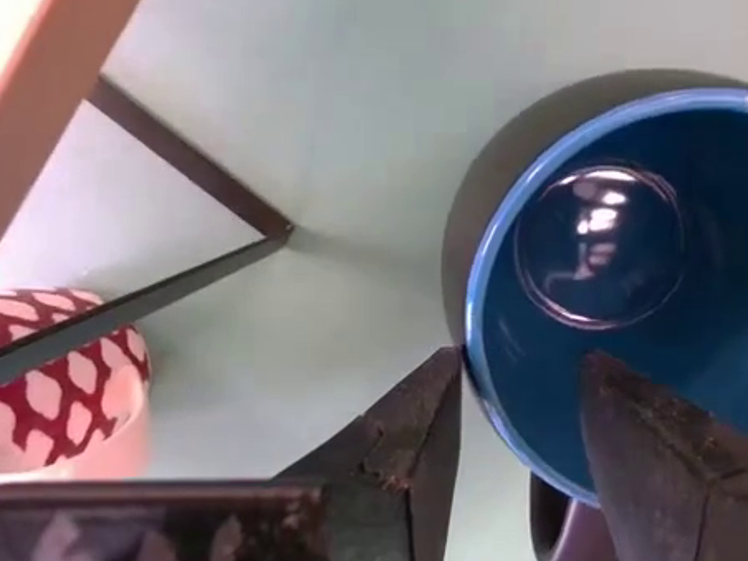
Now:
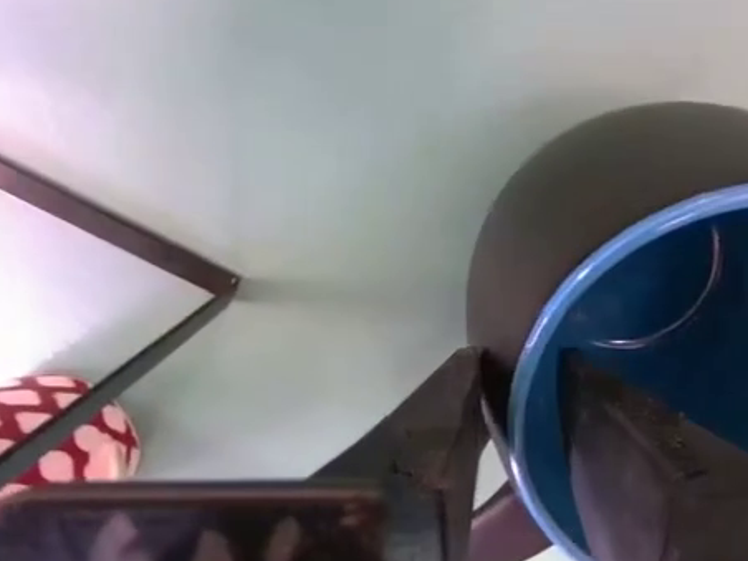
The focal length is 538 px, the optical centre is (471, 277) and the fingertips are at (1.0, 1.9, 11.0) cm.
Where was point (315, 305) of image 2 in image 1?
[361, 265]
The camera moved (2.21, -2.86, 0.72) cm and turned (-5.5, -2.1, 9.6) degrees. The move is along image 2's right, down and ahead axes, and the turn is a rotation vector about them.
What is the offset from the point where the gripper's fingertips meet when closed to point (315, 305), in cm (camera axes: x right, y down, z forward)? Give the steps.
Same point in image 1: (361, 265)
Lens distortion: small
With the camera's turn undone = (361, 265) rotated by (5.5, 2.1, -9.6) degrees = (376, 230)
Shift in y = 230 - 305 = -75 px
Pixels from centre = 230 - 277 = -47 px
Depth = (focal length * move down - pixels from centre * move ahead) / shift = (538 * (-2.86) - (-47) * 0.72) / (-75) = (-1538.68 - (-33.84)) / (-75) = -1504.84 / (-75) = 20.1 cm
Right of the camera = (x - centre x) * depth / focal length = (315 - 471) * 20.1 / 538 = -5.8 cm
Down from the camera = (y - centre y) * depth / focal length = (305 - 277) * 20.1 / 538 = 1.0 cm
Offset = (right, down, depth) - fingertips = (-5.8, 1.0, 20.1) - (1.0, 1.9, 11.0) = (-6.8, -0.9, 9.1) cm
Would the fingertips close on that exact spot? no
